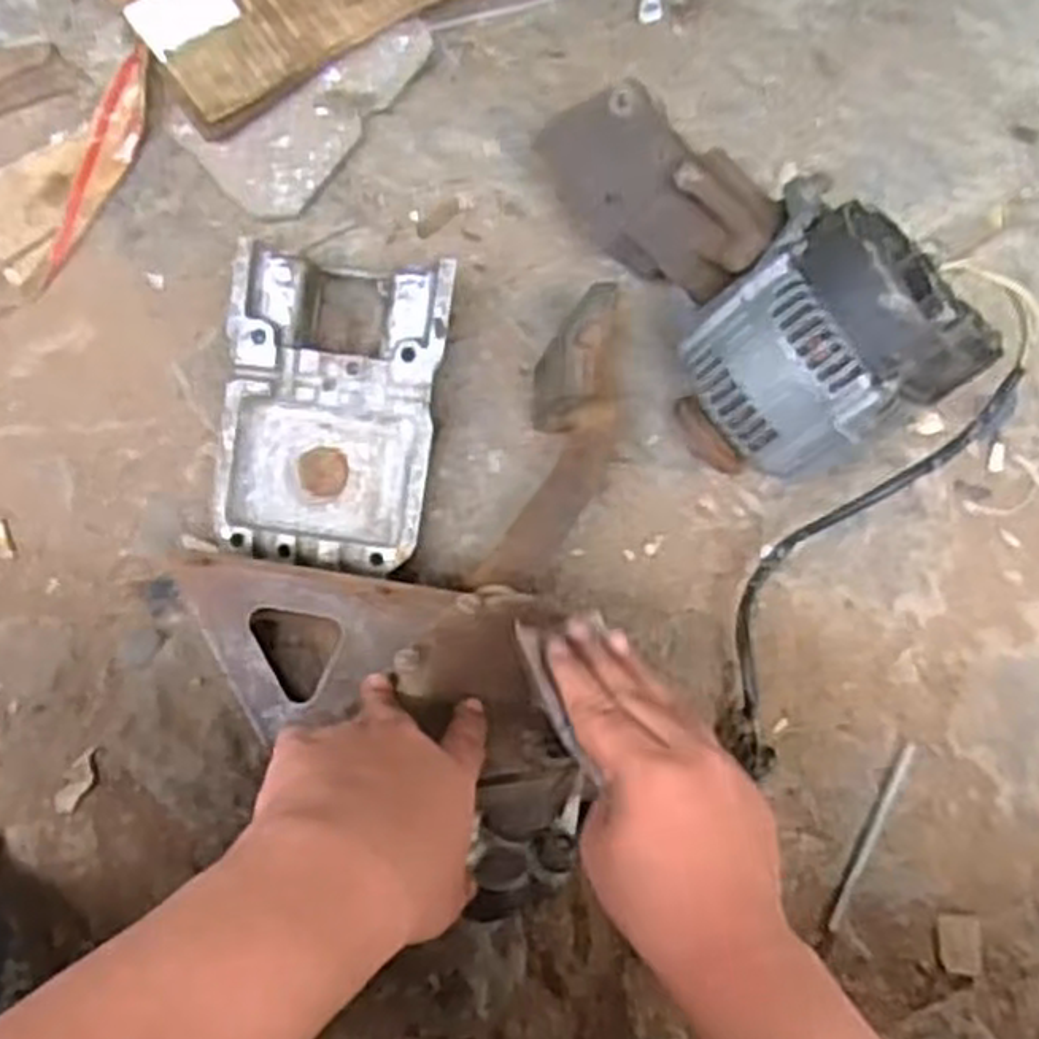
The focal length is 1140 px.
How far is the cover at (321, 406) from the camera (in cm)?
77.0
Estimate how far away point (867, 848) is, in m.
0.79
